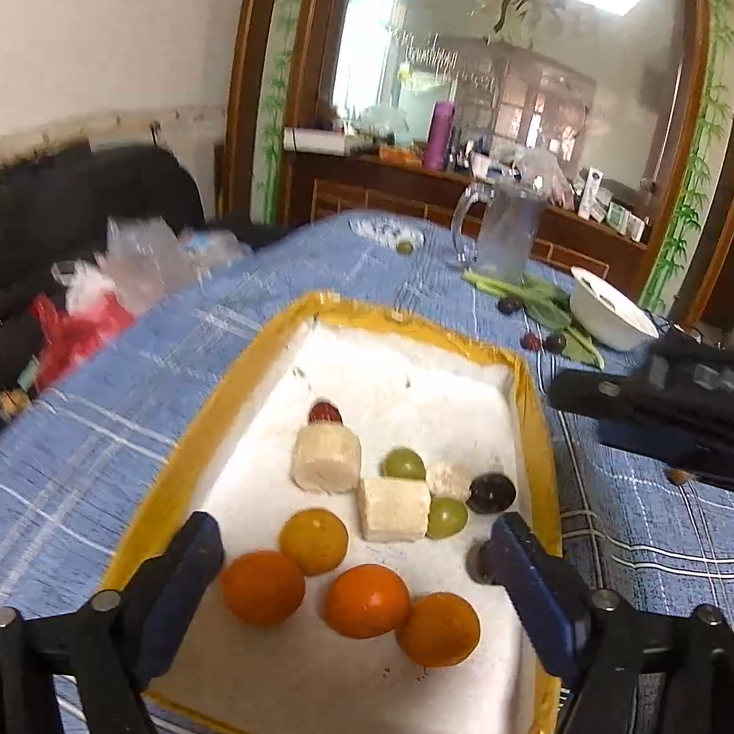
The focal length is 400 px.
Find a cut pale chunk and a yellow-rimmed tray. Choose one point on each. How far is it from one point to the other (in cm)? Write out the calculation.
Cut pale chunk: at (327, 452), depth: about 20.6 cm
Yellow-rimmed tray: at (294, 687), depth: about 14.0 cm
Gap across the image: about 9.8 cm
Depth gap = 20.6 - 14.0 = 6.6 cm
Distance = sqrt(gap across the image^2 + depth gap^2) = sqrt(9.8^2 + 6.6^2) = 11.8 cm
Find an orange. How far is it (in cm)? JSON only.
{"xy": [367, 602], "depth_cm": 14.8}
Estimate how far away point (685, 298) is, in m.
1.006
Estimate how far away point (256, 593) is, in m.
0.147
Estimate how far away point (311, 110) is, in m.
1.094
